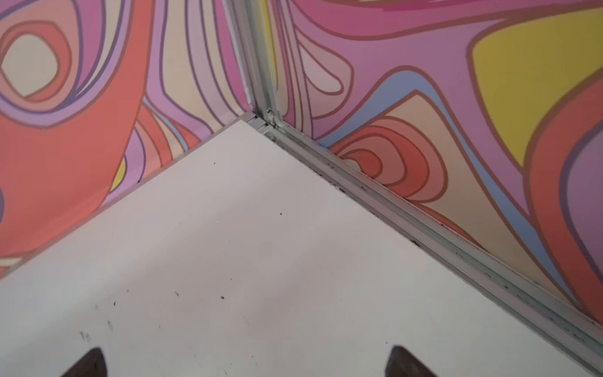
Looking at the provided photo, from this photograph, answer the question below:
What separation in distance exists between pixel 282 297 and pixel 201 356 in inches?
3.33

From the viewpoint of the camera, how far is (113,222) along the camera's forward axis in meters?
0.349

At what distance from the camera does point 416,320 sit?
25.2cm

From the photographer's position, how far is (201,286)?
283mm

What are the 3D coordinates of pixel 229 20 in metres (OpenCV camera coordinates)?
(-0.102, -0.220, 0.406)

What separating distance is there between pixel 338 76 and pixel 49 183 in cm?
39.0

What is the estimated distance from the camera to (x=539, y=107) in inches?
8.93

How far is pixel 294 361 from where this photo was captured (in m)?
0.237

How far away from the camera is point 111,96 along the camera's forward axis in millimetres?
347

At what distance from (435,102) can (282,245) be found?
181mm

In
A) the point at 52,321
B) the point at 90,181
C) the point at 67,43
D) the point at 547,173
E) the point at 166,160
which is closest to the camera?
the point at 547,173

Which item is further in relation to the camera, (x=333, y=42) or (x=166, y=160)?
(x=166, y=160)

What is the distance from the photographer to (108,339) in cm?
25.4

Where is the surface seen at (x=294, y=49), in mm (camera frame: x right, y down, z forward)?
(-12, -165, 385)

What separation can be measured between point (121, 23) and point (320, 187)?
0.299 m

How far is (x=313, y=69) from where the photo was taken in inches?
14.88

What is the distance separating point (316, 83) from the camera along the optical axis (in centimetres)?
38.8

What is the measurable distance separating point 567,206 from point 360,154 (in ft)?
0.637

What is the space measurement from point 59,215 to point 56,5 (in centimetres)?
25.3

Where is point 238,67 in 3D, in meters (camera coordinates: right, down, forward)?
(-0.100, -0.174, 0.449)

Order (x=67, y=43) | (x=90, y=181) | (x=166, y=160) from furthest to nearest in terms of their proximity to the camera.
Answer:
(x=166, y=160), (x=90, y=181), (x=67, y=43)

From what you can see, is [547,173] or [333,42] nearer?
[547,173]
